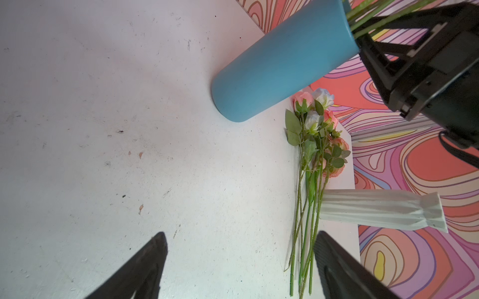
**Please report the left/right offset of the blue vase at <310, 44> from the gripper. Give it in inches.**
That's 3.2 in to the right.

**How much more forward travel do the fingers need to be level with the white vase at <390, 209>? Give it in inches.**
About 7.8 in, forward only.

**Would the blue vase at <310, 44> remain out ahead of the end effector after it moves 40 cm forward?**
No.

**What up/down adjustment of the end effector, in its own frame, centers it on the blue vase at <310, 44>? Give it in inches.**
The up/down offset of the blue vase at <310, 44> from the tool axis, in the gripper frame, is 3.9 in up.

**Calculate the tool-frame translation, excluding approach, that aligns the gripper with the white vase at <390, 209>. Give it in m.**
The gripper should go 0.319 m to the right and 0.184 m down.

